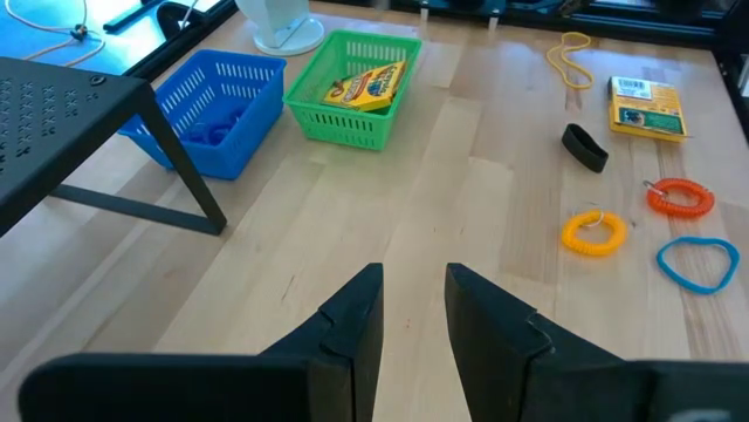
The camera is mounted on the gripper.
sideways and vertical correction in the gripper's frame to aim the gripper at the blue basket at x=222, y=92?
Left 0.203 m / up 0.039 m
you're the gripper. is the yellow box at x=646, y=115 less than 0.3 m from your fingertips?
No
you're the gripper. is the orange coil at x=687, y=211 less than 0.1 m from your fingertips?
No
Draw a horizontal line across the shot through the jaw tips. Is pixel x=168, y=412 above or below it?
Below
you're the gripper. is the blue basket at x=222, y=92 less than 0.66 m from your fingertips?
Yes
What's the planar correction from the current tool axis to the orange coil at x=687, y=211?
Right 0.270 m / down 0.058 m
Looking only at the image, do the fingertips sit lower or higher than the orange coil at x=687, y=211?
Lower
